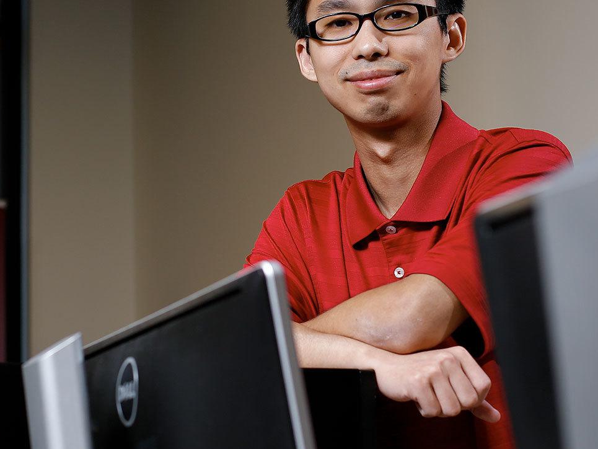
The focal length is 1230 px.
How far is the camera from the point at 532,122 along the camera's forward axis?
2902mm

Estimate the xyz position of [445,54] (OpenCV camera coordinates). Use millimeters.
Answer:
(190, -220, 1628)

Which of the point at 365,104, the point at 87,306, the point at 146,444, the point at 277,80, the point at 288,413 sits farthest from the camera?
the point at 87,306

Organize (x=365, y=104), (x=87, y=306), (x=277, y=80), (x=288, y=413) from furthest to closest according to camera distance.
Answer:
(x=87, y=306) → (x=277, y=80) → (x=365, y=104) → (x=288, y=413)

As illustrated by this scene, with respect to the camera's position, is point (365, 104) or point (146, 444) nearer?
point (146, 444)

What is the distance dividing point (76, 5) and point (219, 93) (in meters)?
1.39

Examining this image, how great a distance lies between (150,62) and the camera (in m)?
5.70

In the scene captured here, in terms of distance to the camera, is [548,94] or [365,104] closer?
[365,104]

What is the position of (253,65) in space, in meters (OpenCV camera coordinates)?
(-0.16, -0.57, 4.47)

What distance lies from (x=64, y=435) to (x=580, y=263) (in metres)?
0.60

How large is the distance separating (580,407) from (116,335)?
638mm

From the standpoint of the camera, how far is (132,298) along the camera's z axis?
18.8 ft

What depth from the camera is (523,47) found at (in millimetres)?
2952

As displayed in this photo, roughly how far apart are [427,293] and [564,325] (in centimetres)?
72

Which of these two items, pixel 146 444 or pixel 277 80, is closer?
pixel 146 444

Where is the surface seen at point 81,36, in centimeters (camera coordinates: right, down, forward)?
(-103, -88, 585)

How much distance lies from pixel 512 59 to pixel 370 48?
1.54 metres

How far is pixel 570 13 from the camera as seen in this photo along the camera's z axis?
9.11 feet

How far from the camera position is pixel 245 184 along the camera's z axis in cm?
447

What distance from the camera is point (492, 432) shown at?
51.1 inches

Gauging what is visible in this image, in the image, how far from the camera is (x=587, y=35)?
8.90 feet

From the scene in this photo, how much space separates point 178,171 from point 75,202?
0.69m

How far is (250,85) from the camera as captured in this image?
14.8ft
